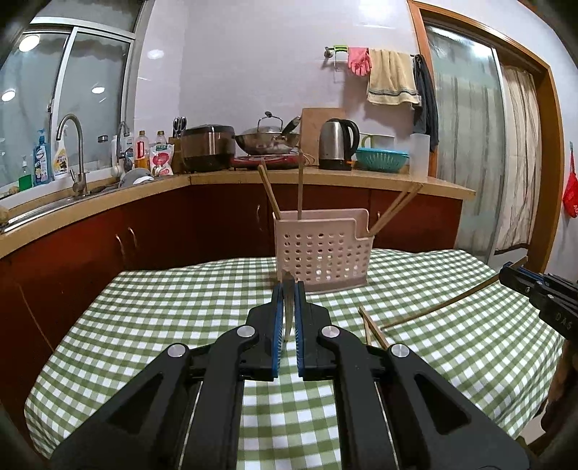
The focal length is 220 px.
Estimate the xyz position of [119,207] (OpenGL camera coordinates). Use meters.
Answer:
(-0.518, 0.079, -0.532)

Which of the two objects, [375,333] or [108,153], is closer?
[375,333]

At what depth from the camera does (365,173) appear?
812mm

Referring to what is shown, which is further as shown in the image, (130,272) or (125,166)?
(125,166)

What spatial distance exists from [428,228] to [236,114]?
129.0 cm

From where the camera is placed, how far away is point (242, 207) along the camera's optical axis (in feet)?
2.796

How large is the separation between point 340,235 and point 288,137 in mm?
715

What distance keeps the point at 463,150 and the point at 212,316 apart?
1.807m

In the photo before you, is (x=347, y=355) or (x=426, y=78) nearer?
(x=347, y=355)

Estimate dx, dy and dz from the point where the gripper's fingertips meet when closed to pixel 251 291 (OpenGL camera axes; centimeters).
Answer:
(-7.2, -7.8, -28.7)

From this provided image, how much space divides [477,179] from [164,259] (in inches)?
79.86

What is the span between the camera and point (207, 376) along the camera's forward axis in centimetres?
5.5

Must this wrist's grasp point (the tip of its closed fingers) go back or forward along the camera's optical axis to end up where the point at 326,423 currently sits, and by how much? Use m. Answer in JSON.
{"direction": "forward", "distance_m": 0.038}

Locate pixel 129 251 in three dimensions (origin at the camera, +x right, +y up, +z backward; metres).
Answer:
(-0.513, -0.059, -0.578)

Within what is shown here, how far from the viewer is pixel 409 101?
2.954ft

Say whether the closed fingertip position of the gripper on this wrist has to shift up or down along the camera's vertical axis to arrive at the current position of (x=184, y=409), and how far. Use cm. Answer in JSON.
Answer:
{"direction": "down", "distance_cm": 2.2}

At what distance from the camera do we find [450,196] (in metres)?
0.616

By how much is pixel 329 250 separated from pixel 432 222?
1.764ft

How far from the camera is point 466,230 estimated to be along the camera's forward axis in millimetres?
1347

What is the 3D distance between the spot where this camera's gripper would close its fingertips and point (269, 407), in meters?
0.170

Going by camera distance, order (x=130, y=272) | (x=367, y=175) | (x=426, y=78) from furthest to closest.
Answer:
(x=426, y=78) > (x=367, y=175) > (x=130, y=272)

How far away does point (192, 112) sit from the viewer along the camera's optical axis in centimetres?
135.2

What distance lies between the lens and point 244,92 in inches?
48.11

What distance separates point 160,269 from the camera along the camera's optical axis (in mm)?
729

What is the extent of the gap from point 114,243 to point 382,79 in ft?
4.667

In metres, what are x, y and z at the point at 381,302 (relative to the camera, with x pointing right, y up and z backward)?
(0.172, -0.127, -0.375)

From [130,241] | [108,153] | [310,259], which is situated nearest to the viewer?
[310,259]
